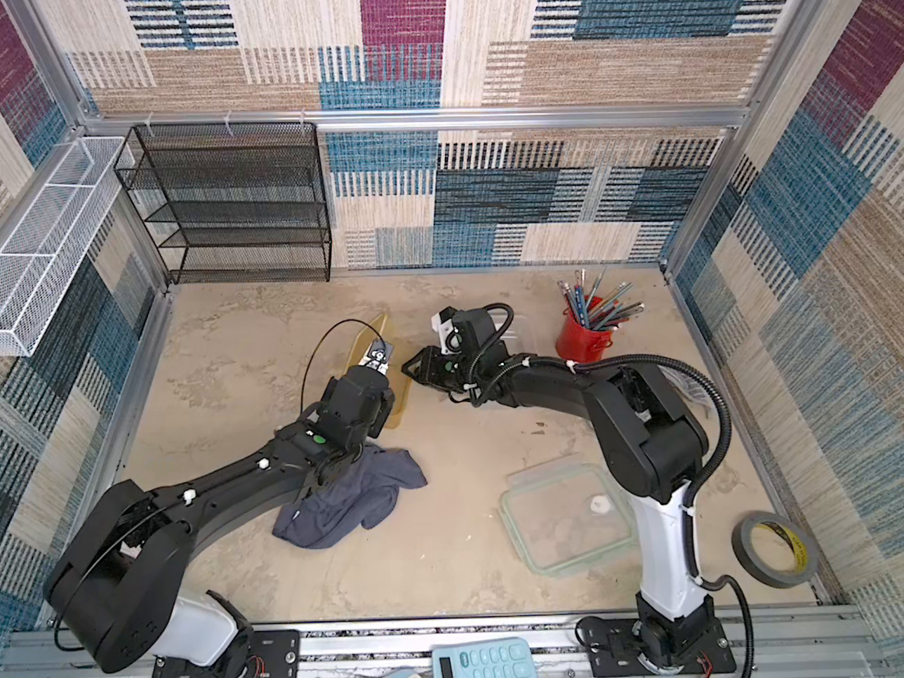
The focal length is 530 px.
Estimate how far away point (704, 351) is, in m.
1.143
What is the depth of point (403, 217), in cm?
116.3
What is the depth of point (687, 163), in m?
1.068
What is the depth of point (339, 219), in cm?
116.3
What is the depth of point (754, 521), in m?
0.839
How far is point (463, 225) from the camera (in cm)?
118.6
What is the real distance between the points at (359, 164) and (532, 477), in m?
0.674
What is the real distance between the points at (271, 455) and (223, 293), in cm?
70.0
